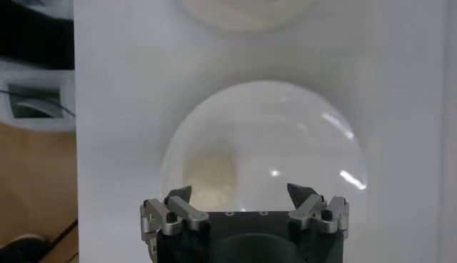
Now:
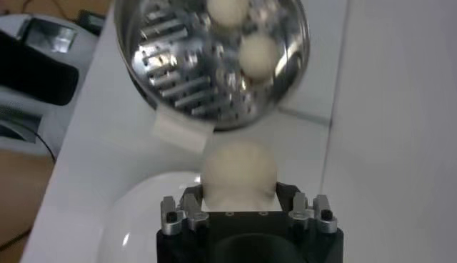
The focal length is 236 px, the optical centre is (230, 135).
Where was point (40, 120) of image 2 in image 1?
[59, 91]
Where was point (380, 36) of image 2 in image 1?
out of view
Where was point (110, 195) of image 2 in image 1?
[157, 140]
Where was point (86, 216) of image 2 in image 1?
[135, 172]
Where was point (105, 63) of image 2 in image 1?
out of view
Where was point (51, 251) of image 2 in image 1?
[109, 222]
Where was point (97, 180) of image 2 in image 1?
[135, 124]
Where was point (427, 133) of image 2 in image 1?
out of view
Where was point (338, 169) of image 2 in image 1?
out of view
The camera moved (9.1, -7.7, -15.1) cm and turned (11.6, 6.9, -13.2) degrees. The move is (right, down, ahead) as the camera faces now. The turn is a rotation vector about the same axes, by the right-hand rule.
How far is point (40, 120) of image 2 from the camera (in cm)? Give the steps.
Match in image 1: (59, 91)
Lens distortion: small
With the camera's turn undone = (59, 91) rotated by (-11.6, -6.9, 13.2) degrees = (29, 94)
Disparity in y = 94 - 120 = -26 px
Pixels from centre = 94 - 135 = -41 px
Depth = (focal length · move down - pixels from centre · move ahead) / disparity = (236 · (-7.7) - (-41) · (-15.1)) / (-26) = (-1817.2 - 619.1) / (-26) = -2436.3 / (-26) = 93.7 cm
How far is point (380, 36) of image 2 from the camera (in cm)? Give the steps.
Match in image 1: out of view, so can't triangulate
Estimated depth ≈ 51.6 cm
